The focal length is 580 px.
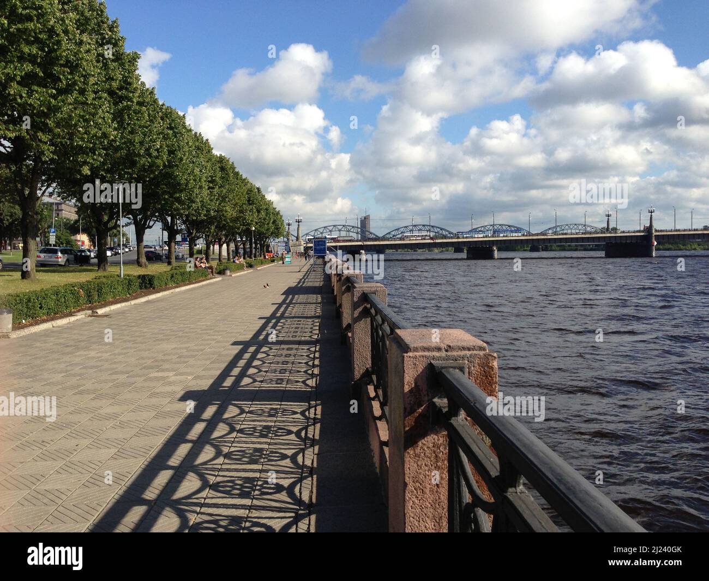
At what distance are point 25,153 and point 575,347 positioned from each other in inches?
951

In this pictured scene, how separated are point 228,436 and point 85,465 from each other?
1.37 meters

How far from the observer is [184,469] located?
5.16m

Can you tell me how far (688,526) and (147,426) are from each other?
22.7ft

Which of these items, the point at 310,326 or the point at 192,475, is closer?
the point at 192,475

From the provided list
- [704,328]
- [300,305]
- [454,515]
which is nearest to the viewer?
[454,515]

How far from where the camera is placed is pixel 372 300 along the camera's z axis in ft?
21.3

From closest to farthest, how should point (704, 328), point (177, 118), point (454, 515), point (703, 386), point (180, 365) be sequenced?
1. point (454, 515)
2. point (180, 365)
3. point (703, 386)
4. point (704, 328)
5. point (177, 118)

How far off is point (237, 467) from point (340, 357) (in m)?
5.03

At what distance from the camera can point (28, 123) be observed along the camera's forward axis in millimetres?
21016

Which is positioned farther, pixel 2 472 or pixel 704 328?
pixel 704 328

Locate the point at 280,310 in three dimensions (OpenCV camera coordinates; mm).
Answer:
(-2376, 653, 18438)

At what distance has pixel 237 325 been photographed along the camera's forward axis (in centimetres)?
1503

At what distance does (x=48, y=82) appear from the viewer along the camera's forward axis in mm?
21625

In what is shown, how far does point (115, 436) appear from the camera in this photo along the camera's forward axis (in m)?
6.15

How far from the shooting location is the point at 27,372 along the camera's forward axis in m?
9.50

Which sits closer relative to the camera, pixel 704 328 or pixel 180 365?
pixel 180 365

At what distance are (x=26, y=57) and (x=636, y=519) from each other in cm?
2307

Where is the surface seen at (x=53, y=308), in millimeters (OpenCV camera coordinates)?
(-8672, 526, 16625)

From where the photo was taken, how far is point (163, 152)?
33.9 meters

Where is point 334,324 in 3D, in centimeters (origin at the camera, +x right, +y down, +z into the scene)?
(-52, 87, 1466)
